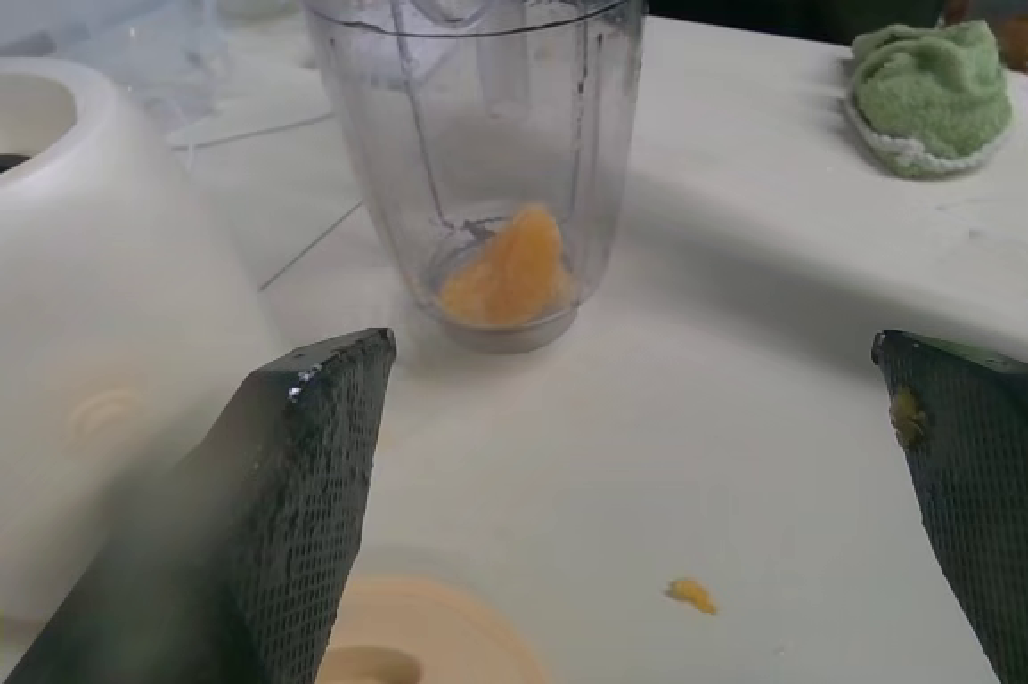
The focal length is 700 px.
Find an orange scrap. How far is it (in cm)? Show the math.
Location: (688, 592)
Opposite edges: (671, 583), (713, 602)
Span in the image = sqrt((713 - 671)^2 + (602 - 583)^2) = 46 px
Actual span: about 1.6 cm
Depth = focal length * actual span / span in the image = 700 * 1.6 / 46 = 24.3 cm
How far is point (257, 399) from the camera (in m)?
0.070
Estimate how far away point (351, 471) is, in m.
0.081
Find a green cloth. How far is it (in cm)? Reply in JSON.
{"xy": [929, 91], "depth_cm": 44.1}
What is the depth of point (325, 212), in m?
0.410
